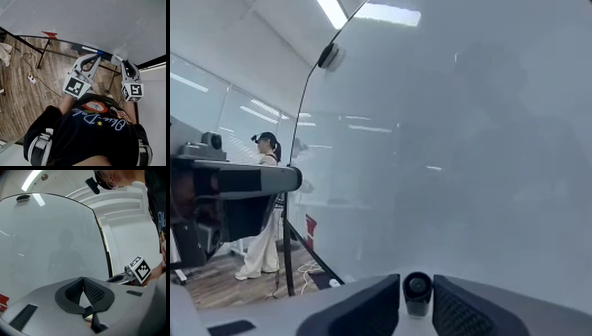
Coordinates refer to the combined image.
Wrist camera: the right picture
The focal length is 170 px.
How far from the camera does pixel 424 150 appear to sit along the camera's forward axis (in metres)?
0.191

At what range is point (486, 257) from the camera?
11.4cm

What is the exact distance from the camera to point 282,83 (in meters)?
2.839

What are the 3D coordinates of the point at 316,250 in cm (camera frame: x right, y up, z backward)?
(-19.6, -23.3, -45.6)

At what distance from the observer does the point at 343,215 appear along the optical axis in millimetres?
341

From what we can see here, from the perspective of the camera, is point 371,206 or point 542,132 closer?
point 542,132

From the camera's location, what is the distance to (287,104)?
3.048 metres

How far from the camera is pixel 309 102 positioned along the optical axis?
2.620 feet

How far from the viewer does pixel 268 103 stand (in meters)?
2.719

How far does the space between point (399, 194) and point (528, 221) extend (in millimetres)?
151

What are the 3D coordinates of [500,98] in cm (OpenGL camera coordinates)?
(10.4, 6.7, -12.6)

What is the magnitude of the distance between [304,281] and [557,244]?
2308 millimetres

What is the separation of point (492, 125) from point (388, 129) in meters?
0.153

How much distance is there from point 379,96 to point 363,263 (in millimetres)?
288

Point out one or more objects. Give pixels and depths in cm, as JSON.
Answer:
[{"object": "black-tipped marker", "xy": [416, 293], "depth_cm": 8.6}]

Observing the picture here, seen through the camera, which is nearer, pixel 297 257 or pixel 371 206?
pixel 371 206

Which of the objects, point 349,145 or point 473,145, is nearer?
point 473,145

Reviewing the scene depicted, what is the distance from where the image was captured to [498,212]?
4.50 inches
